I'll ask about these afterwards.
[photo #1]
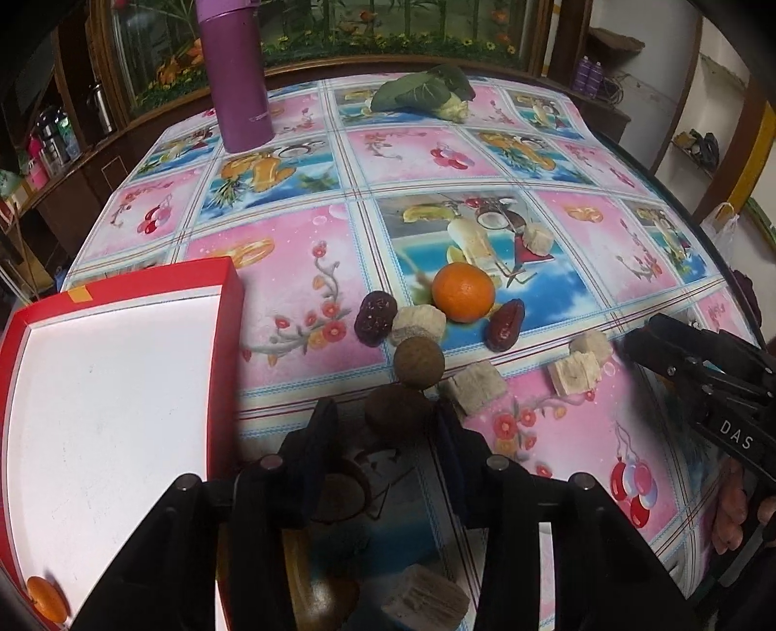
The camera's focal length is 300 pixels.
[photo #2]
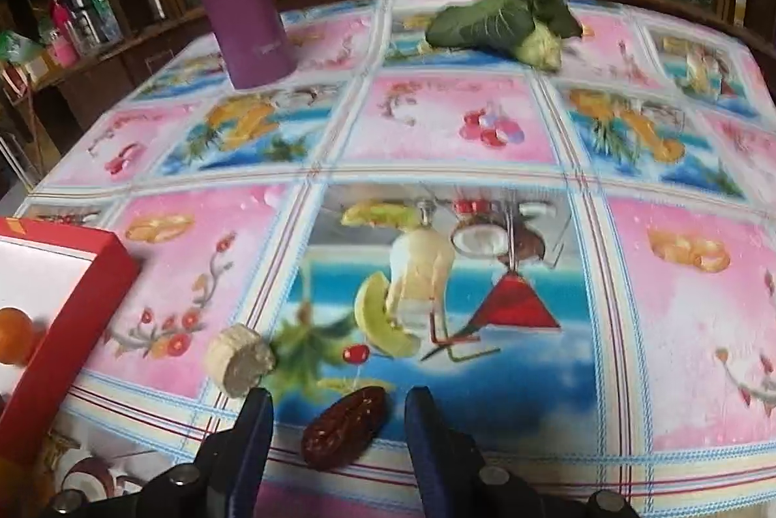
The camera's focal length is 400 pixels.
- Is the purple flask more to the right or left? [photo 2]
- Left.
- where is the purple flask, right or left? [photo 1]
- Left.
